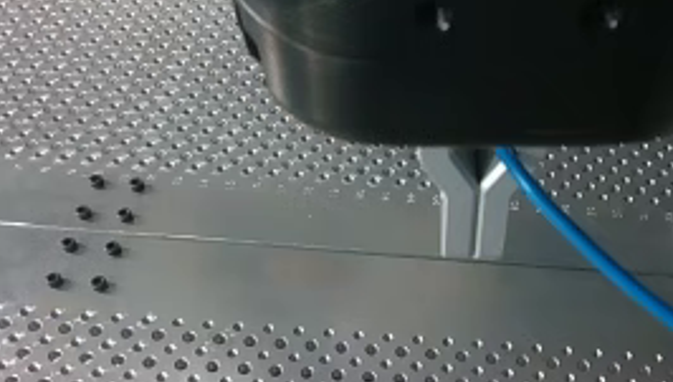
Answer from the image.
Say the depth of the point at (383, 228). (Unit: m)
0.547 meters
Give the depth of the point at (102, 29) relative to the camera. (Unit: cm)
70.9 centimeters
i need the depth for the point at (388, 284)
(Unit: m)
0.517 meters
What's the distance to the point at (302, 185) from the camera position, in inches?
22.7 inches
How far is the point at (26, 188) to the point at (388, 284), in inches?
10.7 inches
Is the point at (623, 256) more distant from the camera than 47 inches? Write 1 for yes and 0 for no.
0
